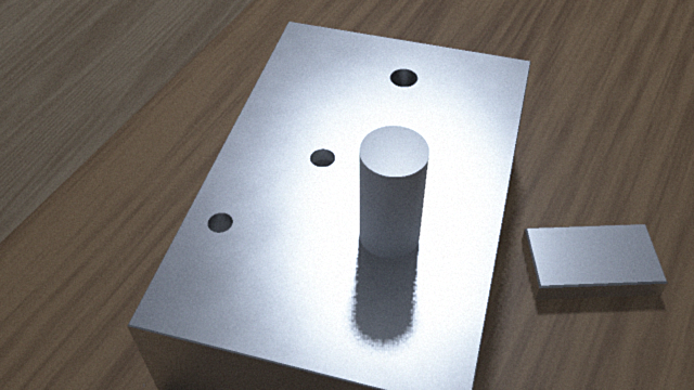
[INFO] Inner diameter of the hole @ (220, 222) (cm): 0.9cm
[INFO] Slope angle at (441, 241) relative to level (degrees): 0 degrees
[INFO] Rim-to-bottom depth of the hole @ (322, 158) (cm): 0.7cm
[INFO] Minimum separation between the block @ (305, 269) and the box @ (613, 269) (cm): 1.2cm
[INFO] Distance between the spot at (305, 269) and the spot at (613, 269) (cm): 13.7cm
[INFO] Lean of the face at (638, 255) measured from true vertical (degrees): 90 degrees
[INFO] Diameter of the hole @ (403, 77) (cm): 1.2cm
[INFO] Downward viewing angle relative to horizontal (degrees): 50 degrees
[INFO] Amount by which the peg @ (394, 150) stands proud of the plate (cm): 4.4cm
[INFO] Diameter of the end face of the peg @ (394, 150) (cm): 2.3cm
